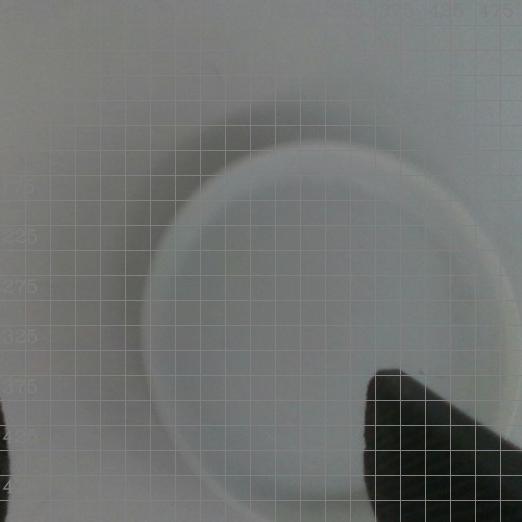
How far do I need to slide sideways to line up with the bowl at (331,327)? right: 7.8 centimeters
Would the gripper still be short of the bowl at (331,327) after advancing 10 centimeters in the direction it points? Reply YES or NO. YES
